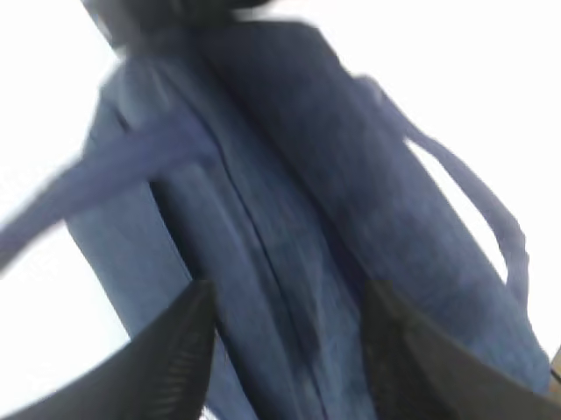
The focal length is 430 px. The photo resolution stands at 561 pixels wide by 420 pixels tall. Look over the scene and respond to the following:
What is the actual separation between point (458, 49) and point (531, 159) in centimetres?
12.2

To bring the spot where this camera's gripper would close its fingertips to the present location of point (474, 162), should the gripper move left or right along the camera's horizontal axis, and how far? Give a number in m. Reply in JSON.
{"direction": "right", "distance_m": 0.168}

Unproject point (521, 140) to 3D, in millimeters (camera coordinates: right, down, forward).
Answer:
(219, -50, 396)

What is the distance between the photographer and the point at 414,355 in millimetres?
80

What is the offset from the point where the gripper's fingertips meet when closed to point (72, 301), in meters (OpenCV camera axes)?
(-0.146, 0.038, 0.180)

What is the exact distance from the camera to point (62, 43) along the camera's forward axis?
0.342 metres

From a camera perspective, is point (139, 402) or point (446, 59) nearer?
point (139, 402)

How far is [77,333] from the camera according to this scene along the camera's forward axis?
0.969ft

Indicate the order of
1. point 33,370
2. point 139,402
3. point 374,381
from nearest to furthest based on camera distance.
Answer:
1. point 139,402
2. point 374,381
3. point 33,370

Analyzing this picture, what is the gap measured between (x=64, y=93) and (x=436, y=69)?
12.50 inches

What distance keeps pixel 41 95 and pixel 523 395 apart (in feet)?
1.173

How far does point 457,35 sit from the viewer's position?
0.411 metres

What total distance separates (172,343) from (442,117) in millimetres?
359

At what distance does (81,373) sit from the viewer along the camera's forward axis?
0.953ft

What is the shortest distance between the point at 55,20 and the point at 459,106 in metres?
0.349

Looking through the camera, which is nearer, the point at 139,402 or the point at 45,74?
the point at 139,402

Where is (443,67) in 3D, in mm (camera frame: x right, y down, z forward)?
(150, -118, 400)

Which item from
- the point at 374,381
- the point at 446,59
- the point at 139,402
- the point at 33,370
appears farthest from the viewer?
the point at 446,59

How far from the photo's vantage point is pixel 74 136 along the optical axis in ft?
1.070

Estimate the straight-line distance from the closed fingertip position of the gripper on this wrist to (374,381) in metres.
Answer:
0.027

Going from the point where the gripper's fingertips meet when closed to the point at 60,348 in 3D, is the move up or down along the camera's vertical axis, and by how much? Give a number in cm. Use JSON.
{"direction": "down", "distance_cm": 6.7}

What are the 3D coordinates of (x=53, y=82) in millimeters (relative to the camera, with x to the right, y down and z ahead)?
(-174, -87, 333)

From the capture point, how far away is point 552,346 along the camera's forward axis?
355 millimetres

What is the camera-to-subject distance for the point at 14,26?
338 mm

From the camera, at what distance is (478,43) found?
1.355 feet

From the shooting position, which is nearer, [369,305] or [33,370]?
[369,305]

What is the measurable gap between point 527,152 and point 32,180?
411 mm
